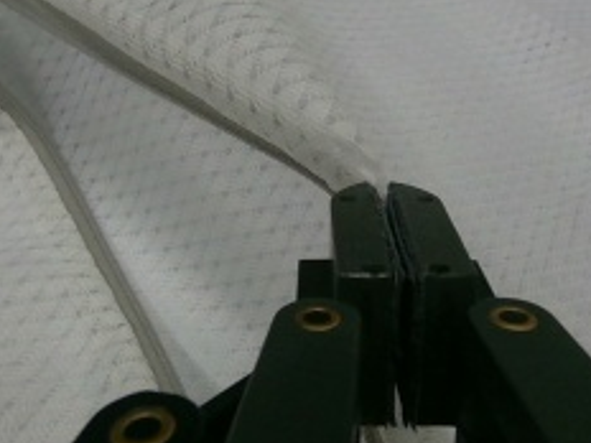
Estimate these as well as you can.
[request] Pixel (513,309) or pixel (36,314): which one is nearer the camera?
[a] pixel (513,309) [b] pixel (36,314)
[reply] [a]
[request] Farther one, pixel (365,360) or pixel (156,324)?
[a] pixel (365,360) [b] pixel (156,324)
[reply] [b]
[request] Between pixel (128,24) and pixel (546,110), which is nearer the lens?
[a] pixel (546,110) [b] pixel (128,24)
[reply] [b]
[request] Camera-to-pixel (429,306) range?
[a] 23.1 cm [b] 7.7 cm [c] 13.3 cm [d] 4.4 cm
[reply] [b]
